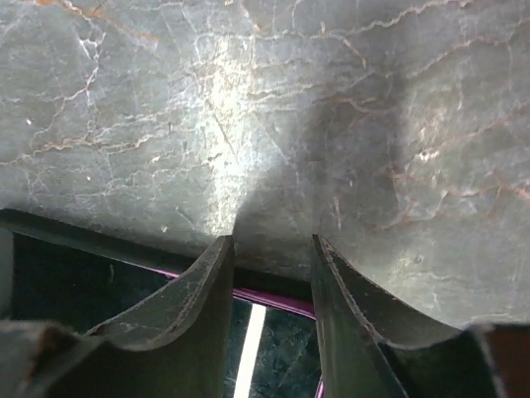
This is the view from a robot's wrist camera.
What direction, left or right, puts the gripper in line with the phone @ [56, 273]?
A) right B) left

B

